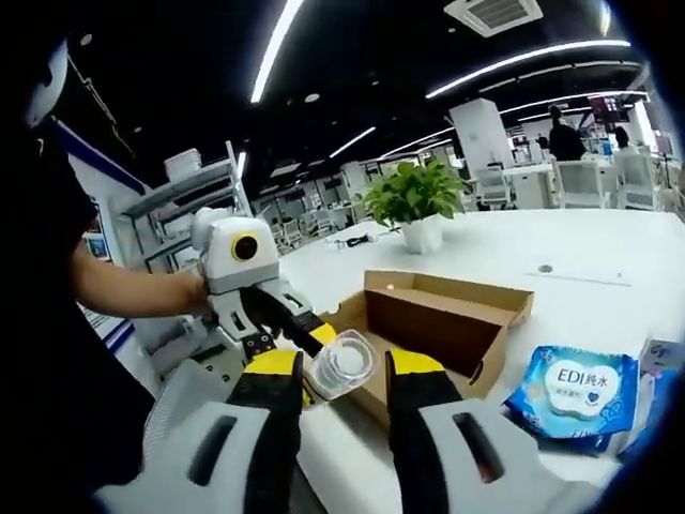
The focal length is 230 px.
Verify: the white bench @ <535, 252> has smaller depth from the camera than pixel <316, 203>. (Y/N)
Y

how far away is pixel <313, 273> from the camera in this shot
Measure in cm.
In camera coordinates, pixel <313, 273> has a depth of 101.8 cm.

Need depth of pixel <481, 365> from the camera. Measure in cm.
The range from the camera to pixel <481, 365> is 17.5 cm.

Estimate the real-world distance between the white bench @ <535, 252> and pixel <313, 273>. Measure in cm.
A straight line from the white bench @ <535, 252> to pixel <313, 273> would be 88.0 cm long.

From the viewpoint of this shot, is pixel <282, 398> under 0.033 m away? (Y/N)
N

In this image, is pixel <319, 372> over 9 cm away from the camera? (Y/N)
Y

